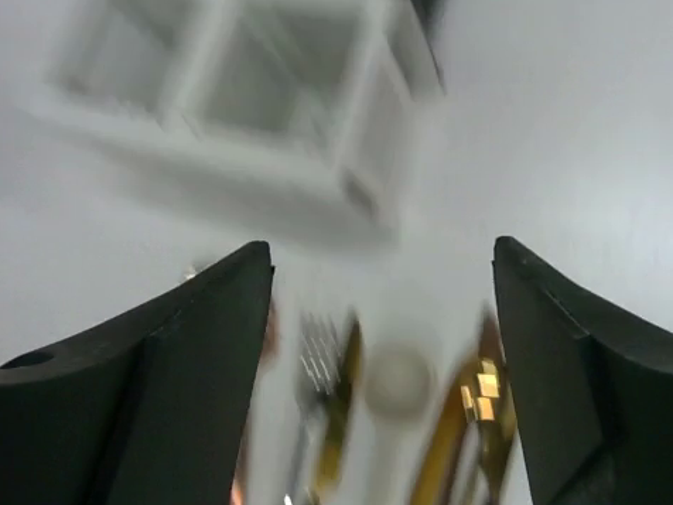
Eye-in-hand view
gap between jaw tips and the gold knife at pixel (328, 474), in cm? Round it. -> 27 centimeters
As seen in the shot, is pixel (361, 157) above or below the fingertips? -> above
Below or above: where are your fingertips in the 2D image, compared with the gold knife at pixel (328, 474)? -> above
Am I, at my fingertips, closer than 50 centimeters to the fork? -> yep
